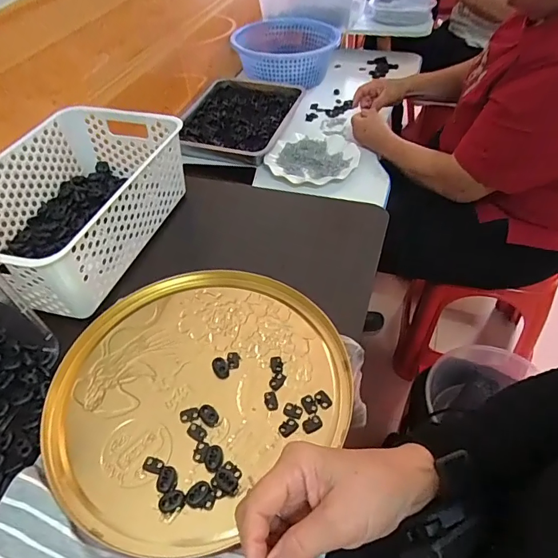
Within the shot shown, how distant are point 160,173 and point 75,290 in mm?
205

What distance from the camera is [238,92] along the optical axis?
1089 mm

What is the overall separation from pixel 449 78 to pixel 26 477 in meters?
1.040

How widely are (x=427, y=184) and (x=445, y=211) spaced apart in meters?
0.062

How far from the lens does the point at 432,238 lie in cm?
86.5

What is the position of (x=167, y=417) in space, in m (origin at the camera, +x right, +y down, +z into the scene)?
(-0.108, 0.134, 0.430)

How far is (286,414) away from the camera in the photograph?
42.5cm

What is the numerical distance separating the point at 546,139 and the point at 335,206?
13.41 inches

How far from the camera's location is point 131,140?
2.214ft

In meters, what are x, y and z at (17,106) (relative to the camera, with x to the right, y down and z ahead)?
(-0.363, -0.240, 0.613)

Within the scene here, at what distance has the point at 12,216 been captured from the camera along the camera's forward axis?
605mm

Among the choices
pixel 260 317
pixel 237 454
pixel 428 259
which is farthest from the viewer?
pixel 428 259

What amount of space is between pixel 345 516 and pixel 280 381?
18.4 centimetres

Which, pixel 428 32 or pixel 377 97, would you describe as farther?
pixel 428 32

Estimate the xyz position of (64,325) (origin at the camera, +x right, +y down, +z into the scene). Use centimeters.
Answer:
(-25.6, 5.6, 52.9)

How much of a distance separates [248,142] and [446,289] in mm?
578

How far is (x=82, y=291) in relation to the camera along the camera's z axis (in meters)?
0.494

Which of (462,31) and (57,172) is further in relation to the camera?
(462,31)

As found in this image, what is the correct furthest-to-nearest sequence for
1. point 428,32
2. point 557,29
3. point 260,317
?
point 428,32 > point 557,29 > point 260,317

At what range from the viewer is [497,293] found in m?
1.004

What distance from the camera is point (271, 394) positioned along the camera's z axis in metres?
0.439

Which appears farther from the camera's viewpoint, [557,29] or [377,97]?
[377,97]

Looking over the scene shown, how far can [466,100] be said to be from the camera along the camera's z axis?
2.481 ft
